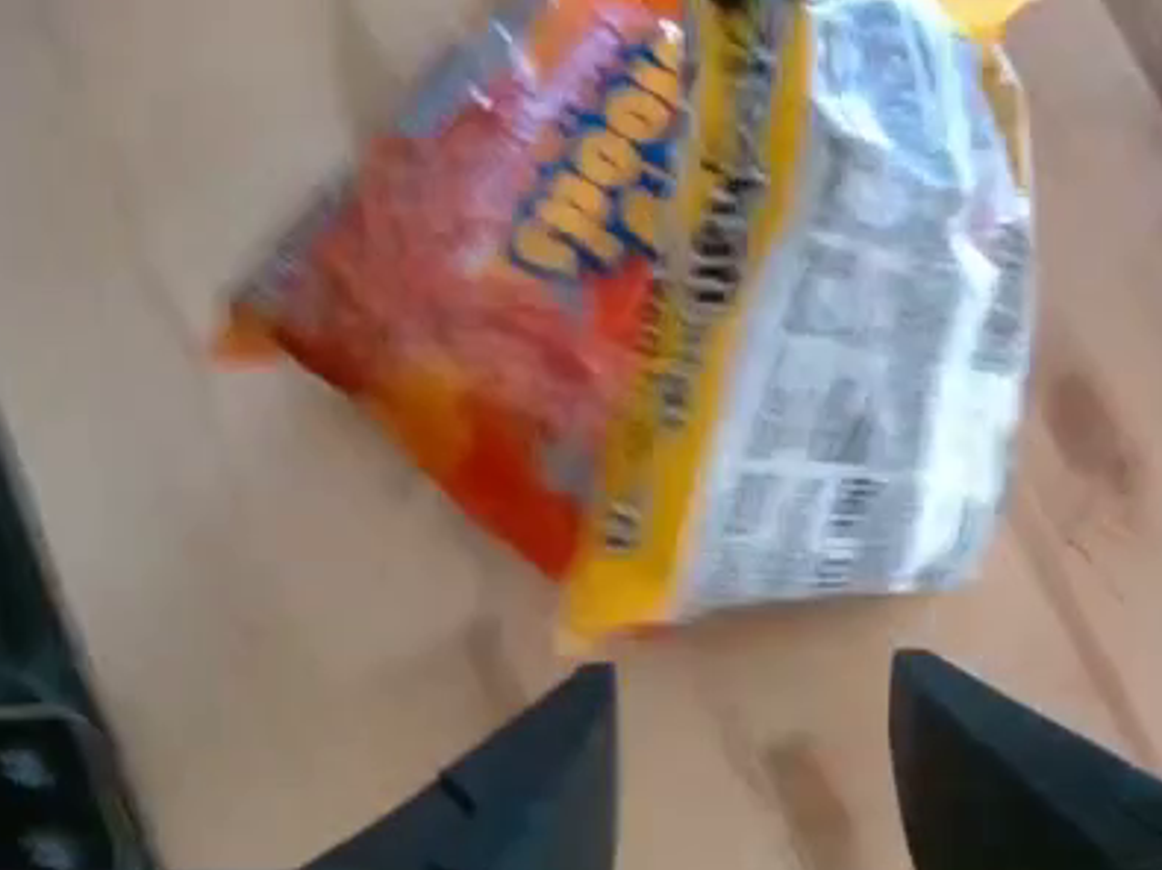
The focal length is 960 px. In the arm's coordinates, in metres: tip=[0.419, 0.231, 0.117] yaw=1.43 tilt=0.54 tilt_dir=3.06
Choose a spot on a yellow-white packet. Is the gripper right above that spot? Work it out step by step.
Yellow-white packet: pixel (875, 324)
Where the gripper would land: (732, 695)
Gap right in the picture ≈ 0.021 m
Gap up in the picture ≈ 0.058 m
Picture right, in the arm's axes = (cos(yaw), sin(yaw)) = (cos(1.43), sin(1.43)) = (0.140, 0.990)
Picture up, in the arm's axes = (-sin(yaw), cos(yaw)) = (-0.990, 0.140)
Move = gap right · picture right + gap up · picture up = 0.021 · (0.140, 0.990) + 0.058 · (-0.990, 0.140) = (-0.054, 0.029) m
New position = tip + move = (0.419, 0.231) + (-0.054, 0.029) = (0.365, 0.260) m
Distance to move = √((-0.054)² + 0.029²) = 0.061 m
Lined up (within 0.02 m)? 0.061 ≥ 0.02, so no
